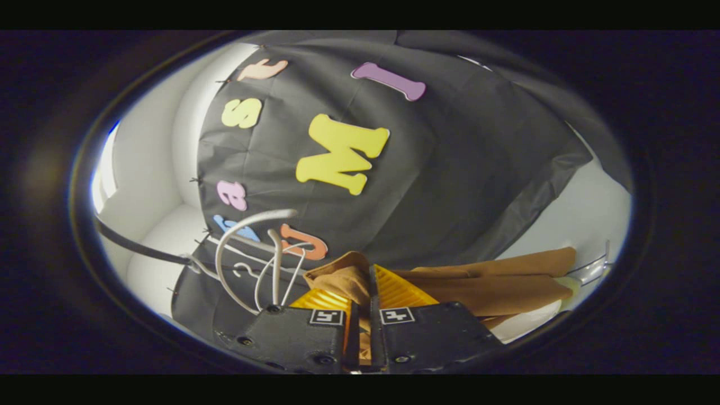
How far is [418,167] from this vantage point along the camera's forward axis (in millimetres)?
748

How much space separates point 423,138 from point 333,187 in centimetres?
50.9

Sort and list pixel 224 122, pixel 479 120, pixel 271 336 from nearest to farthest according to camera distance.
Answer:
pixel 271 336, pixel 479 120, pixel 224 122

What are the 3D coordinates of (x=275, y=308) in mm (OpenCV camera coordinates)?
(-40, 51, 78)

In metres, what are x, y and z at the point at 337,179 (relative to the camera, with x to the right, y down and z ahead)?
(-0.083, -0.226, 0.886)

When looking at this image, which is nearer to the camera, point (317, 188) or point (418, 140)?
point (418, 140)

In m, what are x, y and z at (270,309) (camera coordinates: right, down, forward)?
(-0.043, 0.051, 0.076)

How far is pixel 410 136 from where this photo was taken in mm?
652

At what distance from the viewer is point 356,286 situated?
0.109 m

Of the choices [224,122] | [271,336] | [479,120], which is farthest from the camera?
[224,122]

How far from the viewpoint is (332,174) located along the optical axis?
34.09 inches

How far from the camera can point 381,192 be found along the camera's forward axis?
0.884 meters

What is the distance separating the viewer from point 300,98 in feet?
1.967

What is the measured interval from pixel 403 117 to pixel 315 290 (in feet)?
2.399

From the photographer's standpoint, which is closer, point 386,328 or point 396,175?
point 386,328

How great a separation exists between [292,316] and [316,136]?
82.1cm

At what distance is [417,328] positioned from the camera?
64mm

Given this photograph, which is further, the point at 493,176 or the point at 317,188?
the point at 317,188

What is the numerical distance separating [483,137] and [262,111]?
1.012m

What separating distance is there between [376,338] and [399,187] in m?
0.838

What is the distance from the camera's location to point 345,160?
31.28 inches

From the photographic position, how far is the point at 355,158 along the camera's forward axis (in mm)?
783

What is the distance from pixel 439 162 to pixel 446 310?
782 mm
